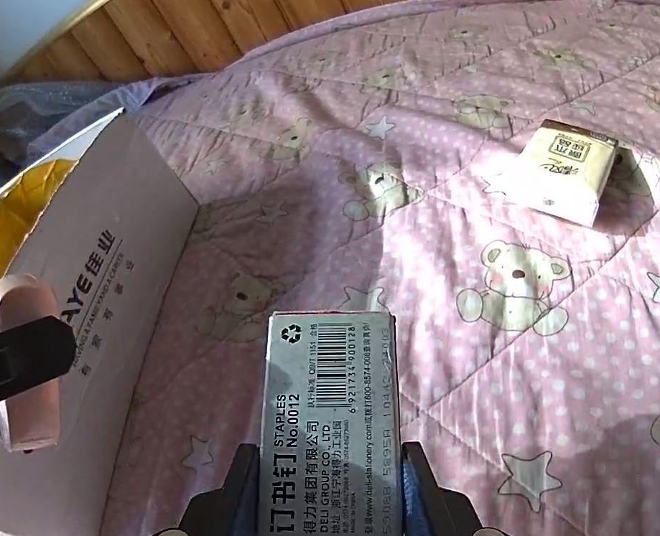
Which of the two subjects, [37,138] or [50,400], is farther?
[37,138]

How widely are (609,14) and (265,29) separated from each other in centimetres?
48.2

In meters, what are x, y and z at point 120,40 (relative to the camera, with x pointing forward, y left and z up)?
(0.642, 0.357, 0.415)

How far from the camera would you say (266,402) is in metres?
0.115

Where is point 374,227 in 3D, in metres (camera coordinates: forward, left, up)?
(0.285, -0.028, 0.026)

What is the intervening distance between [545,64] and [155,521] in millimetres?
475

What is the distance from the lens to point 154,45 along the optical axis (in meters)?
0.649

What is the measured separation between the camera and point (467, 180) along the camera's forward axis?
285 mm

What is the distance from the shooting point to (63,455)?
0.206m

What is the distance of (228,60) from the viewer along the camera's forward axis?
664 millimetres

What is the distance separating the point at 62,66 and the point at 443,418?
0.889m

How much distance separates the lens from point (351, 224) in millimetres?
295

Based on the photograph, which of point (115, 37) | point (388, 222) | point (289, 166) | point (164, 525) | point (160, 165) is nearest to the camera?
point (164, 525)

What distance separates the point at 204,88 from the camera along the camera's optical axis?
0.616 metres

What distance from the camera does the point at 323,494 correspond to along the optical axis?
0.321 ft

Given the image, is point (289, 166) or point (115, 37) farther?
point (115, 37)

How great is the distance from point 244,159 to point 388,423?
354 millimetres

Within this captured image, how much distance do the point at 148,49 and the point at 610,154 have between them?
2.337ft

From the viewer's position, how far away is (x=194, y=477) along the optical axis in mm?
215

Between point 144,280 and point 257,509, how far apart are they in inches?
9.37

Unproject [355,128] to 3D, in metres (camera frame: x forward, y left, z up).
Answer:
(0.377, -0.022, 0.124)

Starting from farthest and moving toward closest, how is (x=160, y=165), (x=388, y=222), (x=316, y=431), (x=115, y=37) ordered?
(x=115, y=37)
(x=160, y=165)
(x=388, y=222)
(x=316, y=431)

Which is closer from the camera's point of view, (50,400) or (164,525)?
(50,400)
